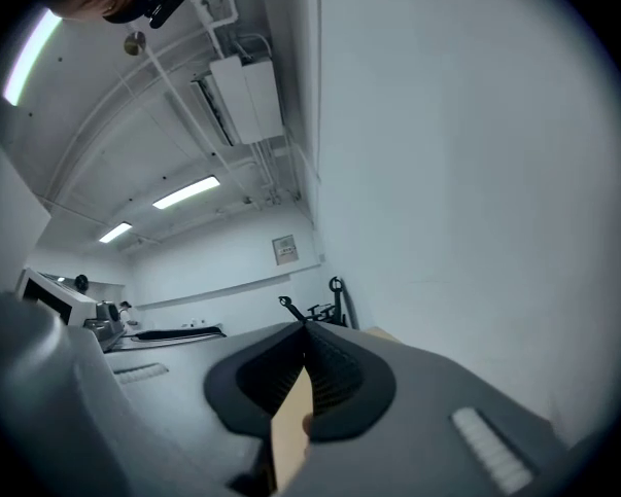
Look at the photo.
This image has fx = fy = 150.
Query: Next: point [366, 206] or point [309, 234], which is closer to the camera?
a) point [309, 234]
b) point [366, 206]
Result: b) point [366, 206]
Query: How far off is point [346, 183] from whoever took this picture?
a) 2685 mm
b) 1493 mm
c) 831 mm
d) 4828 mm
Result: c) 831 mm
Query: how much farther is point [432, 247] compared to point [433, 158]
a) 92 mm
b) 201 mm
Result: a) 92 mm
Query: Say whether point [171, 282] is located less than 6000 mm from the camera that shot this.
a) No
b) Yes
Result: b) Yes
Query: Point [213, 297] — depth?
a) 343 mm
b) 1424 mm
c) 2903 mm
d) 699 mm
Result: c) 2903 mm
